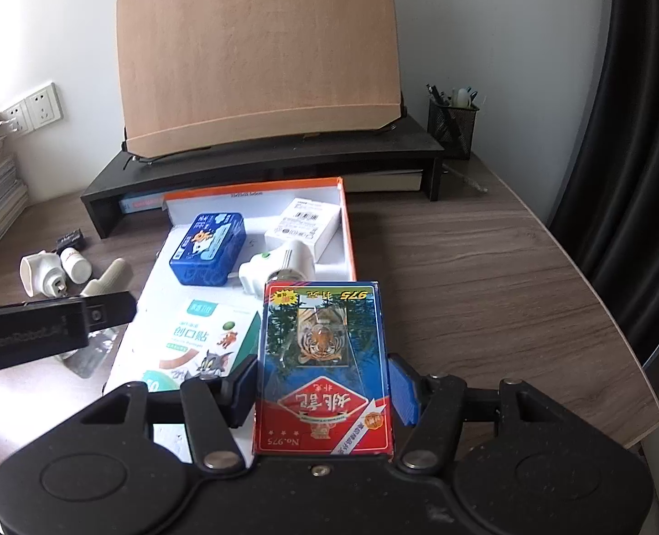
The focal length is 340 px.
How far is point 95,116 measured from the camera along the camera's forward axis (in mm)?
482

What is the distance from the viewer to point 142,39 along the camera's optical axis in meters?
0.337

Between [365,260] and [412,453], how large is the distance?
302mm

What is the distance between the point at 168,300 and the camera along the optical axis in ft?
1.054

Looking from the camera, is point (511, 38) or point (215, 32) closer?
point (215, 32)

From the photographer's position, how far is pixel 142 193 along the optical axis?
0.441 meters

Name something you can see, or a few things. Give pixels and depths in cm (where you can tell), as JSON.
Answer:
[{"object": "plaster packet", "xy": [200, 339], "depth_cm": 24.6}, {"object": "black riser", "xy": [273, 161], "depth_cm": 38.5}, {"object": "card pack", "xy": [324, 371], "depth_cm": 12.8}, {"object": "brown board", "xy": [255, 52], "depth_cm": 37.1}, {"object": "mesh pen pot", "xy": [451, 125]}]

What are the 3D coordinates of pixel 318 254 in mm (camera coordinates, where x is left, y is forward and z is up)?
(11, 339, 13)

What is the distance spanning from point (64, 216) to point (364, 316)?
2.046 feet

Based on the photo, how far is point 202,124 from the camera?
39.5 centimetres

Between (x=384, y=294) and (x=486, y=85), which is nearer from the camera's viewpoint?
(x=384, y=294)

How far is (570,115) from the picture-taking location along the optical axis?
566mm

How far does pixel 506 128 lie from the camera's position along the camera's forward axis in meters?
0.592

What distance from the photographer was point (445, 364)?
0.848ft

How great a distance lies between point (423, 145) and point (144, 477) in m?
0.433

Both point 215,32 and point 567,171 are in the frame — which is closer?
point 215,32

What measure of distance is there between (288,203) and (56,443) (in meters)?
0.377

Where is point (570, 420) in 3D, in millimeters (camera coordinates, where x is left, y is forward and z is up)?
(-57, 59, -35)
